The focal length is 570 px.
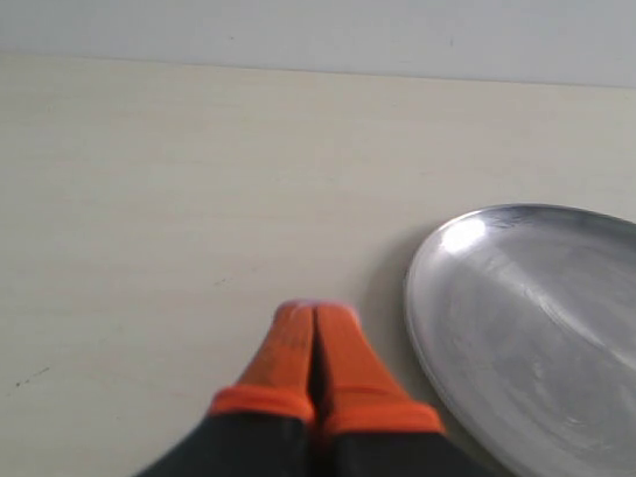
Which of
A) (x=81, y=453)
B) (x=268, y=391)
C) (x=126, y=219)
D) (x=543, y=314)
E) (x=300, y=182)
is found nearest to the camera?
(x=268, y=391)

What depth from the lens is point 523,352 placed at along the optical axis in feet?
1.17

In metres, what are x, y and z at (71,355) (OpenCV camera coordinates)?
(-0.136, 0.064, 0.323)

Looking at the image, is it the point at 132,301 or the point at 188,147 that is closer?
the point at 132,301

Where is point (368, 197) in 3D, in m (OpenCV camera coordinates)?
(0.041, -0.033, 0.467)

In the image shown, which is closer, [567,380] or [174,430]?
[174,430]

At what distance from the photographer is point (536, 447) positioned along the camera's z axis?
0.31 m

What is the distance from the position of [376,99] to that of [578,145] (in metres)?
0.21

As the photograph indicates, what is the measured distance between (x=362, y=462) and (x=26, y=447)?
26.6cm

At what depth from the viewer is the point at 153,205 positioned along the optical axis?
1.417ft

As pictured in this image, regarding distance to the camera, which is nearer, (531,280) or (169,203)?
(531,280)

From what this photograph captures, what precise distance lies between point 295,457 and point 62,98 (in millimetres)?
558

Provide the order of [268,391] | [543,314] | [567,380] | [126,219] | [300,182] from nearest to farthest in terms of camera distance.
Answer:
1. [268,391]
2. [567,380]
3. [543,314]
4. [126,219]
5. [300,182]

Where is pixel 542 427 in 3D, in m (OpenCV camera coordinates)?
(0.120, 0.101, 0.320)

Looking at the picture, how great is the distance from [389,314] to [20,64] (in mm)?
478

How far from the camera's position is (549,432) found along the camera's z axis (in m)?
0.32

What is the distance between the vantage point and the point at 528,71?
2.213ft

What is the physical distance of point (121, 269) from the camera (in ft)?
1.24

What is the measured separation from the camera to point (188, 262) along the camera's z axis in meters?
0.39

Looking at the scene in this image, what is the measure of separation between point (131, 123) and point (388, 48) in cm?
30.0

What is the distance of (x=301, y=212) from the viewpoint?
17.46 inches

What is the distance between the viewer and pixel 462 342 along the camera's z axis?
357 mm

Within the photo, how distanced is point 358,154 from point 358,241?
0.412 feet
